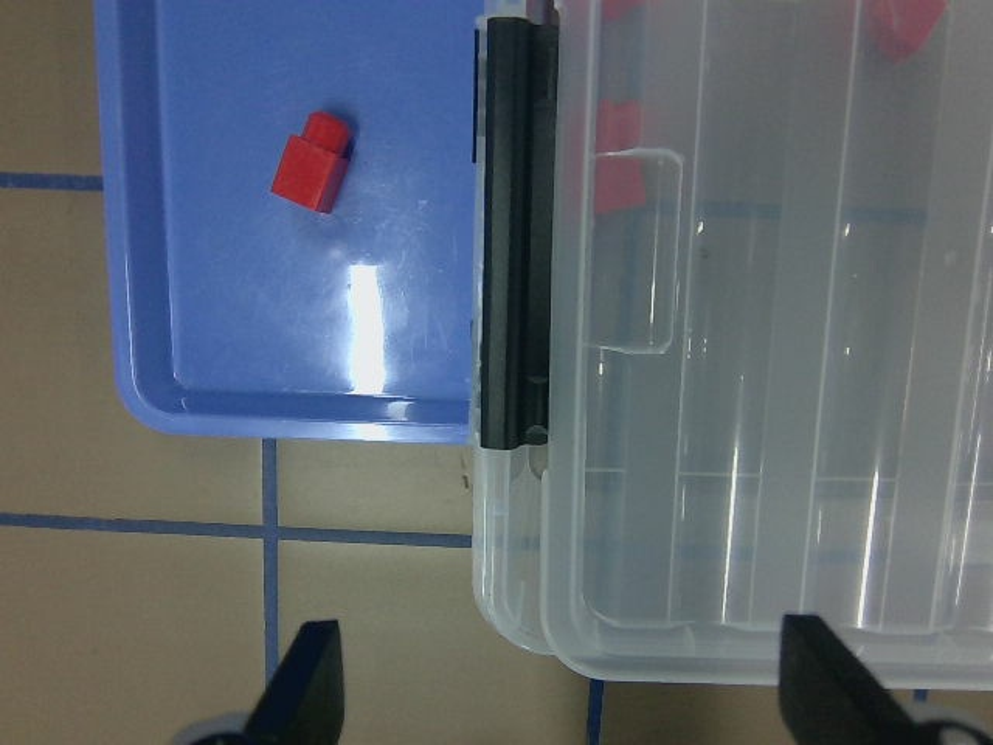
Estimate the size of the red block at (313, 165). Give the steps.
Physical span: about 5.7 cm
Opposite edges: (300, 203), (331, 115)
Apparent span = sqrt((331 - 300)^2 + (203 - 115)^2) = 93 px
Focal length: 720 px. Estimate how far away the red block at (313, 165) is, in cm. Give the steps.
Distance = focal length * physical span / apparent span = 720 * 5.7 / 93 = 44.1 cm
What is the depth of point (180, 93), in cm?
45.7
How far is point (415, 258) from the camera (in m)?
0.474
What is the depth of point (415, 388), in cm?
49.0
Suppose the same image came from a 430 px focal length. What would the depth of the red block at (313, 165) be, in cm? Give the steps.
Distance = focal length * physical span / apparent span = 430 * 5.7 / 93 = 26.4 cm
